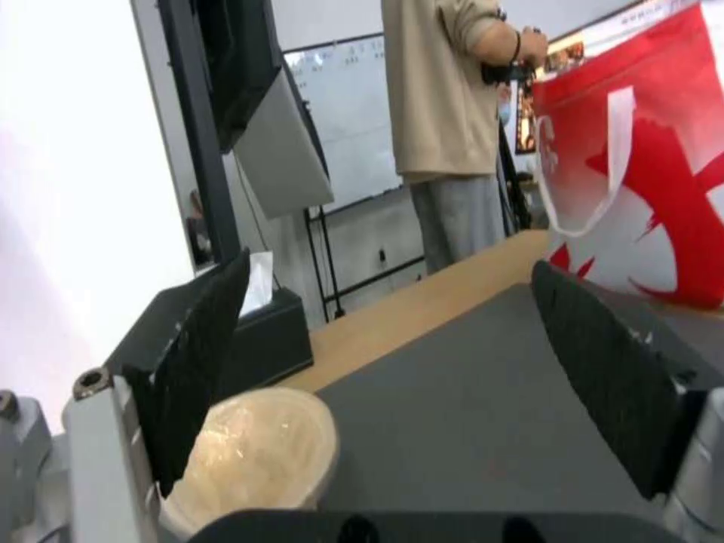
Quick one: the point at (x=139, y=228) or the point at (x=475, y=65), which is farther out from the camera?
The point at (x=475, y=65) is the more distant one.
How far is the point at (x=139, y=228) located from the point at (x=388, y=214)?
The distance is about 268.3 cm.
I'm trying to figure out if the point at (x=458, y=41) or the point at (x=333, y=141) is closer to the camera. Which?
The point at (x=458, y=41) is closer to the camera.
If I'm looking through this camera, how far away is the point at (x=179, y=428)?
I'd say 8.8 cm.
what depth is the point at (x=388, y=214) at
It's roughly 325.1 cm from the lens.
